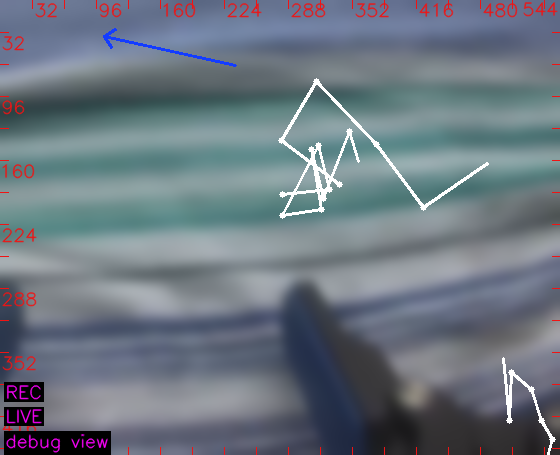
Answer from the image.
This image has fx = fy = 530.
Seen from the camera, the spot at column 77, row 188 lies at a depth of 14.2 centimetres.
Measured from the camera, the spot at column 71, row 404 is 11.5 centimetres away.
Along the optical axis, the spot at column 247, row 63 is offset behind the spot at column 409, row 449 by 9.7 centimetres.
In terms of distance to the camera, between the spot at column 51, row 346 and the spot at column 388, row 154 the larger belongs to the spot at column 388, row 154.
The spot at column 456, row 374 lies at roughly 13.6 centimetres from the camera.
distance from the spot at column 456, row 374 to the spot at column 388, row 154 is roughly 7.1 centimetres
